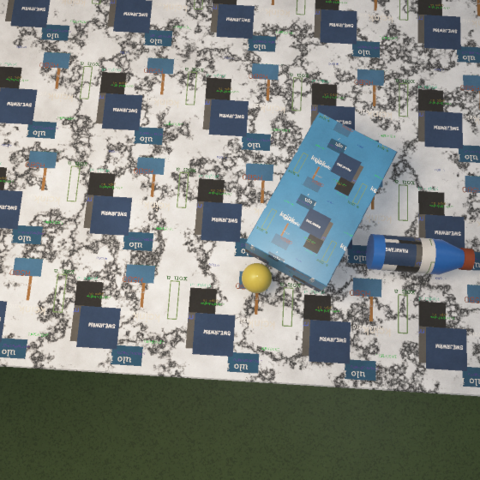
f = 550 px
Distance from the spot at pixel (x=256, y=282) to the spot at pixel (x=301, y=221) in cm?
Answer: around 10cm
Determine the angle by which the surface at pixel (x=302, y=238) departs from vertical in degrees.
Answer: around 90°
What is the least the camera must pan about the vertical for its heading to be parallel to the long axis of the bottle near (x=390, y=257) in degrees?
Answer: around 84°
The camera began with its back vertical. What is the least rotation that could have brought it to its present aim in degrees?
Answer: around 79°
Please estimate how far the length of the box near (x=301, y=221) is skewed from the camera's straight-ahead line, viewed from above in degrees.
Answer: around 30°
